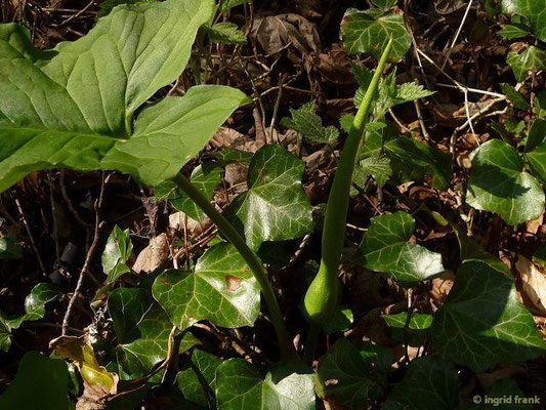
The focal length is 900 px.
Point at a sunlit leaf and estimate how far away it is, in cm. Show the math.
Position in the image: (273, 199)
Edges: (257, 248), (281, 147)
Apparent span = √((281 - 257)² + (248 - 147)²) = 104 px
True span ≈ 5.7 cm
Depth = focal length · true span / apparent span = 900 · 5.7 / 104 = 49.3 cm
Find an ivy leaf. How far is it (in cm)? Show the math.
Position in the image: (211, 290)
Edges: (154, 295), (258, 287)
Apparent span = √((258 - 154)² + (295 - 287)²) = 104 px
True span ≈ 5.4 cm
Depth = focal length · true span / apparent span = 900 · 5.4 / 104 = 46.7 cm
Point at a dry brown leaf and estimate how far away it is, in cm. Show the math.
Position in the image: (153, 255)
Edges: (137, 273), (166, 235)
Apparent span = √((166 - 137)² + (273 - 235)²) = 48 px
True span ≈ 3.1 cm
Depth = focal length · true span / apparent span = 900 · 3.1 / 48 = 58.1 cm
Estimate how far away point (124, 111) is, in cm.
39.5
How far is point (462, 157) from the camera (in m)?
0.629
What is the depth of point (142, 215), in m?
0.633
